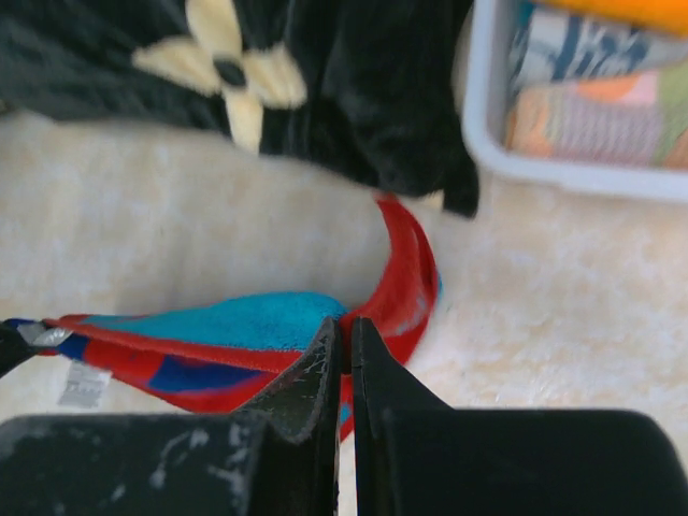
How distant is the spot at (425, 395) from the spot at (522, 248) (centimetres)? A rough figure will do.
approximately 31 cm
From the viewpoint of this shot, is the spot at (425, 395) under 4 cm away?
nope
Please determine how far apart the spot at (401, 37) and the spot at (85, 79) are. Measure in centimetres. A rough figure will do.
approximately 24 cm
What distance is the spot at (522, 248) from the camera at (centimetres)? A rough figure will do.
approximately 36 cm
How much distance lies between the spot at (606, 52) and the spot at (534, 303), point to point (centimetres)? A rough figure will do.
approximately 18 cm
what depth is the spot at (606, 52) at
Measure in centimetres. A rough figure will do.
approximately 30 cm
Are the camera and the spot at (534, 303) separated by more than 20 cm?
yep
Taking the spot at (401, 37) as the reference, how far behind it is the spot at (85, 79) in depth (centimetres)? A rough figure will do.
approximately 6 cm
